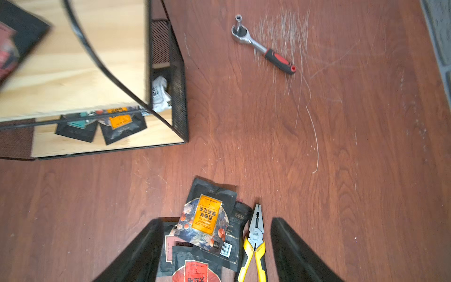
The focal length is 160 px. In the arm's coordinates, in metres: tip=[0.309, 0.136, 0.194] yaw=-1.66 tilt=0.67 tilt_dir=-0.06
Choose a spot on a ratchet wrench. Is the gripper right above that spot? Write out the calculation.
Ratchet wrench: at (277, 59)
Where the gripper would land: (221, 195)
Gap right in the picture ≈ 0.107 m
Gap up in the picture ≈ 0.236 m
Picture right, in the arm's axes = (cos(yaw), sin(yaw)) = (cos(-1.66), sin(-1.66)) = (-0.089, -0.996)
Picture up, in the arm's axes = (-sin(yaw), cos(yaw)) = (0.996, -0.089)
Move = gap right · picture right + gap up · picture up = 0.107 · (-0.089, -0.996) + 0.236 · (0.996, -0.089) = (0.226, -0.128) m
Target = tip + move = (0.309, 0.136) + (0.226, -0.128) = (0.535, 0.008) m
Length of the move = √(0.226² + (-0.128)²) = 0.260 m
Lined up (within 0.02 m)? 0.260 ≥ 0.02, so no
